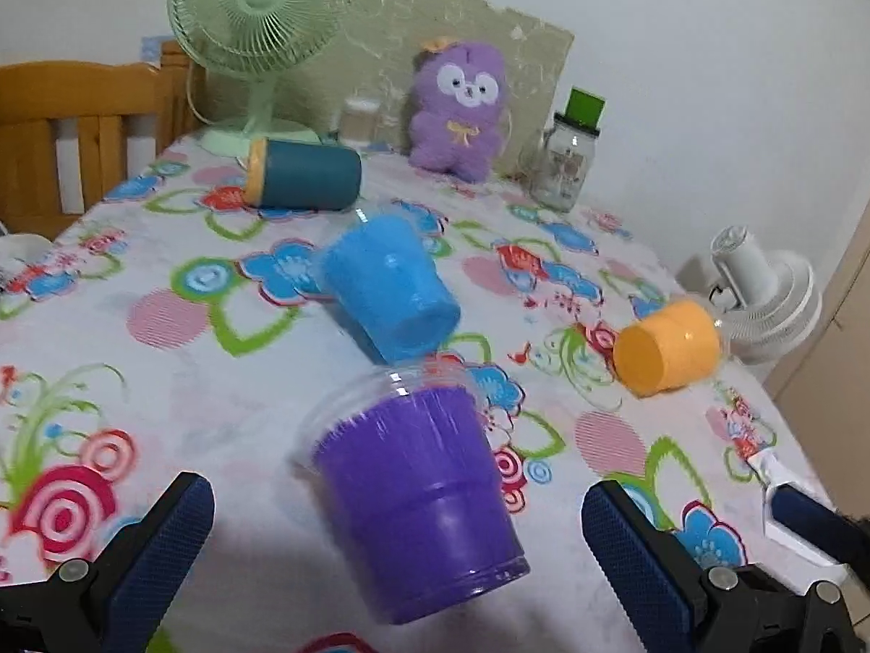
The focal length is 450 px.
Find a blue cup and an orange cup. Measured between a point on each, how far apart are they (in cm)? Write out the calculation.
Blue cup: pixel (391, 293), depth: about 24.1 cm
Orange cup: pixel (670, 347), depth: about 27.0 cm
Difference across the image: about 19.7 cm
Depth difference = 27.0 - 24.1 = 2.9 cm
Straight-line distance = sqrt(difference across the image^2 + depth difference^2) = sqrt(19.7^2 + 2.9^2) = 19.9 cm
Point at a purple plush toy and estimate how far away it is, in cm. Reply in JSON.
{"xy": [460, 112], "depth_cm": 55.3}
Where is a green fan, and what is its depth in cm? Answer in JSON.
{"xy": [261, 3], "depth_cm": 34.7}
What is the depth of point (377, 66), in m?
0.588
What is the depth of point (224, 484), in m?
0.180
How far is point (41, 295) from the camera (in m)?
0.238
